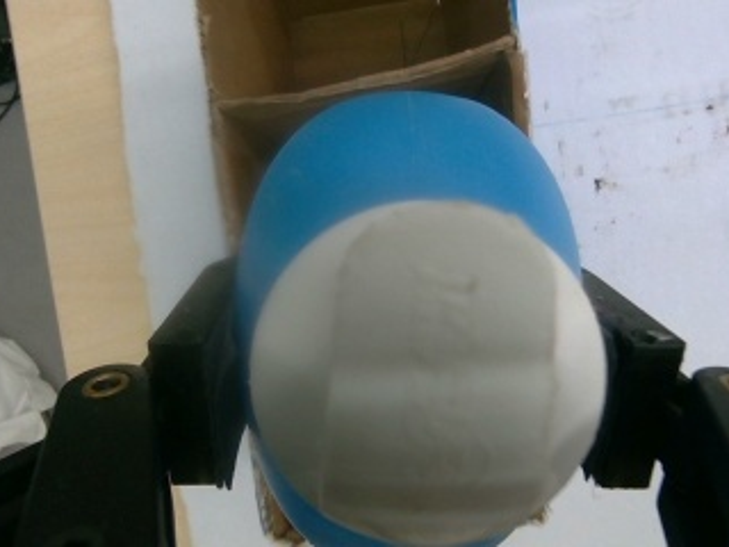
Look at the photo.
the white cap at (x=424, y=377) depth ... 6 centimeters
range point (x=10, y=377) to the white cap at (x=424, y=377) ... 128 centimeters
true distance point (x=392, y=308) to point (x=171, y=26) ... 35 centimeters
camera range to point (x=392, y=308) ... 6 centimeters
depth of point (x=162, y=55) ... 33 centimeters
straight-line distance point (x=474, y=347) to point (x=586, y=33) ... 31 centimeters
